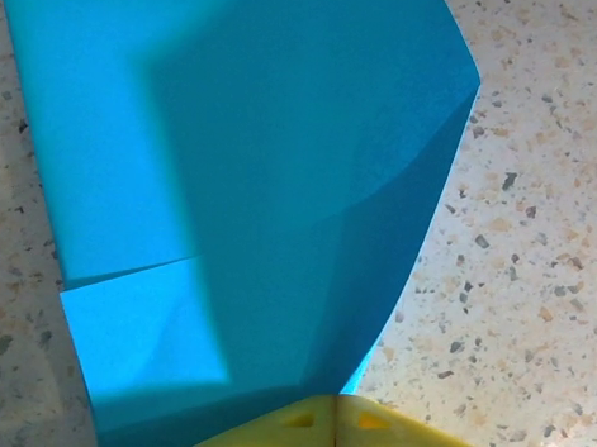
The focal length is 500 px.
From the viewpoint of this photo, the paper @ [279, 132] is 11.6 cm away.
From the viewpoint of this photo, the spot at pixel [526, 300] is 10.7 cm away.
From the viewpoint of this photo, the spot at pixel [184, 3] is 12.3 cm away.
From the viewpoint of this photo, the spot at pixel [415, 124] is 11.9 cm away.
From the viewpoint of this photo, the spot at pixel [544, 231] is 11.3 cm away.
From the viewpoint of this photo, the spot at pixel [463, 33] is 13.2 cm away.
